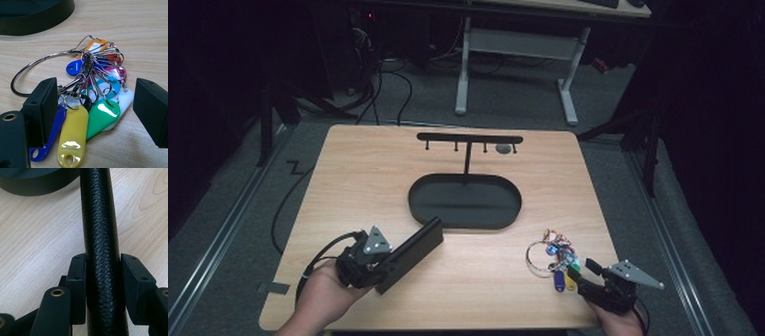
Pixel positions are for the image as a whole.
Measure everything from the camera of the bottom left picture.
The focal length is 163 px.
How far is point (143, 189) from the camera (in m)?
0.208
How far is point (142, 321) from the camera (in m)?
0.080
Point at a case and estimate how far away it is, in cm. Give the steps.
Position in the image: (99, 224)
Edges: (86, 258), (119, 257)
Size in pixels = sqrt((119 - 86)^2 + (258 - 257)^2) = 33 px
Physical size ≈ 2.1 cm
Depth = focal length * physical size / size in pixels = 163 * 2.1 / 33 = 10.4 cm
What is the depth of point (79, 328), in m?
0.163
